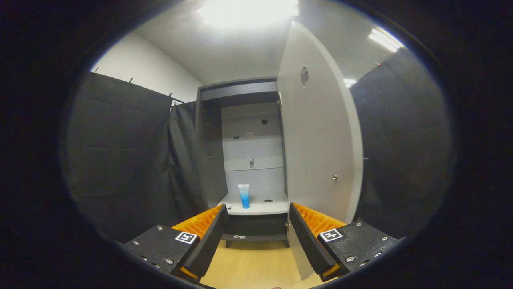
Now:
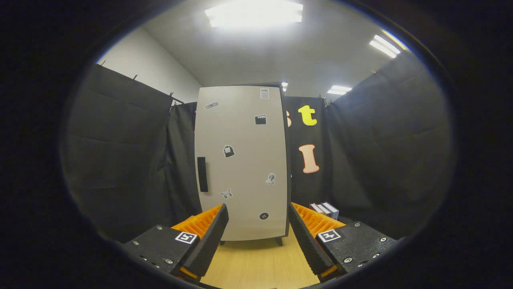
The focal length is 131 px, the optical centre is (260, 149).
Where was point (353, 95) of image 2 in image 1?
[359, 87]
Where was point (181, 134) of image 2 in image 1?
[183, 135]
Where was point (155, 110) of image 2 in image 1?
[154, 112]
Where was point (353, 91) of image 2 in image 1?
[358, 84]
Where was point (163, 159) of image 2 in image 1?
[166, 161]
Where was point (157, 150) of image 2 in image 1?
[159, 152]
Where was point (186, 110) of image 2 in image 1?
[186, 109]
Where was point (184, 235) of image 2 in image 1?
on the gripper
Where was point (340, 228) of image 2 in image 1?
on the gripper
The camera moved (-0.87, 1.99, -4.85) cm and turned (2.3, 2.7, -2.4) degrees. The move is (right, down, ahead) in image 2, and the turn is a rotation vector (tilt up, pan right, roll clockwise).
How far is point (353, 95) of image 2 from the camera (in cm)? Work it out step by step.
In image 1: (359, 87)
Lens distortion: too large to triangulate
Estimated depth: about 88.0 cm
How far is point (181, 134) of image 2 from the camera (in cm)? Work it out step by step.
In image 1: (183, 135)
Lens distortion: too large to triangulate
Estimated depth: about 104.8 cm
